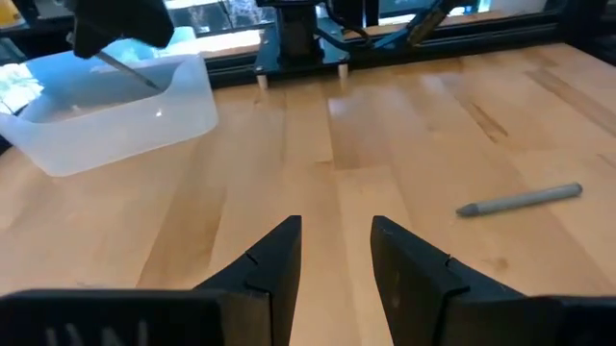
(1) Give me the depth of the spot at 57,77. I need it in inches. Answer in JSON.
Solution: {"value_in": 14.7}
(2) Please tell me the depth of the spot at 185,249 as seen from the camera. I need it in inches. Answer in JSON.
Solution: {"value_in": 8.8}
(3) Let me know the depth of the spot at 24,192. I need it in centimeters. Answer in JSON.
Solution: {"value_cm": 29.9}
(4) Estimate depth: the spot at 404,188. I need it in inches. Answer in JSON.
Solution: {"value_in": 9.5}
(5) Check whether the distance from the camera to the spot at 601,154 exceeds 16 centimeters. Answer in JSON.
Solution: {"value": true}
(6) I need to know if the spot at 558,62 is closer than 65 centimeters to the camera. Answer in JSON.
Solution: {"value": true}
